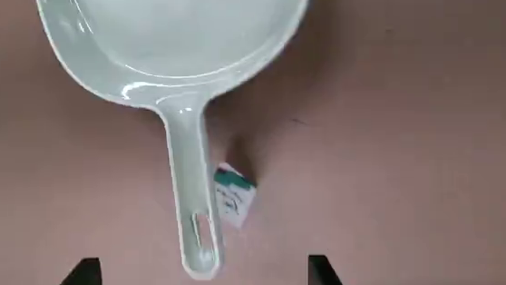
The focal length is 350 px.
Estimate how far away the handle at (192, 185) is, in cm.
26.3
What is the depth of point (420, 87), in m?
0.278
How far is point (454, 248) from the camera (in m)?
0.306
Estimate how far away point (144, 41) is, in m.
0.313
